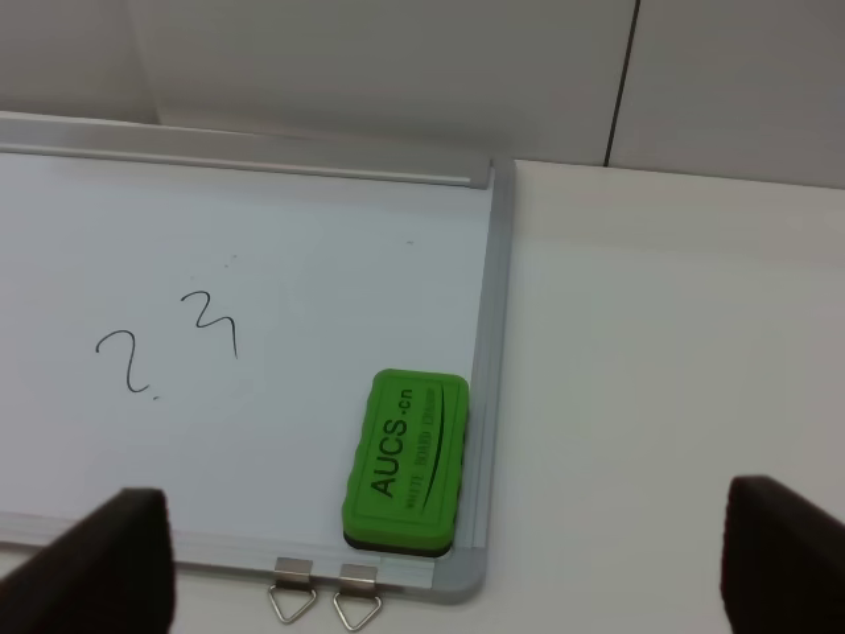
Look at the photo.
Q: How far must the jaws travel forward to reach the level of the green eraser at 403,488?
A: 25.3 centimetres
